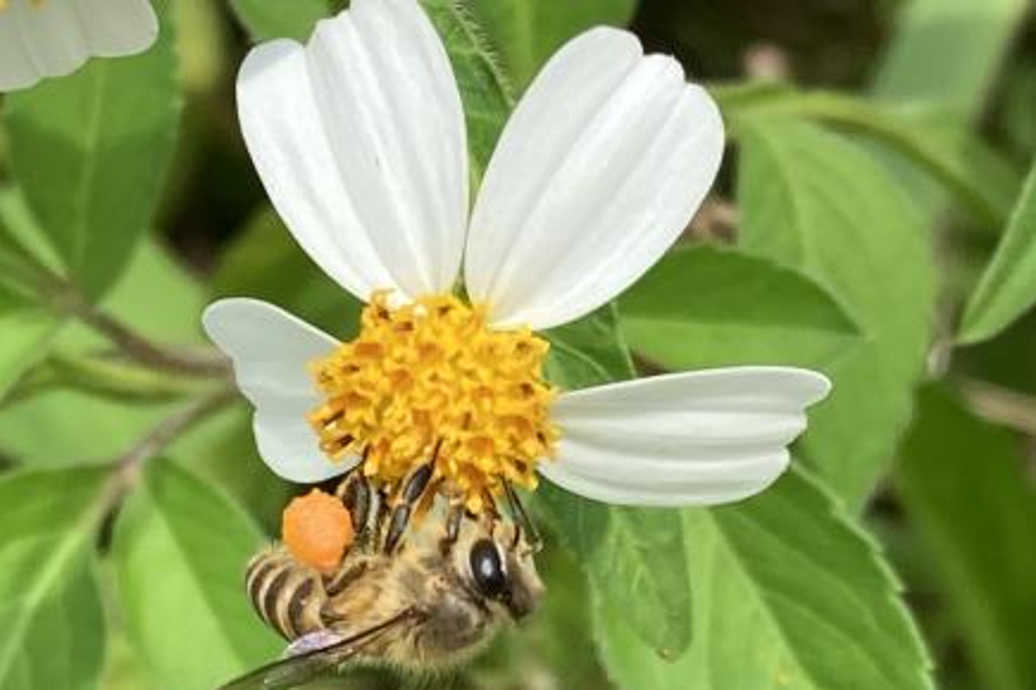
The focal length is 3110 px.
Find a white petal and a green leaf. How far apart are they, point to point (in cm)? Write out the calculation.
White petal: at (589, 182), depth ≈ 10.1 cm
Green leaf: at (858, 270), depth ≈ 12.4 cm
Offset across the image ≈ 1.2 cm
Depth offset = 12.4 − 10.1 = 2.3 cm
Total distance = √(offset across the image² + depth offset²) = √(1.2² + 2.3²) = 2.6 cm
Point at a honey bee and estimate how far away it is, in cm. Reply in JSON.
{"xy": [396, 607], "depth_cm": 10.5}
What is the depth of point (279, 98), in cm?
10.2
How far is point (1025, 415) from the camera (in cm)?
15.6
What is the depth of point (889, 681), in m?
0.11
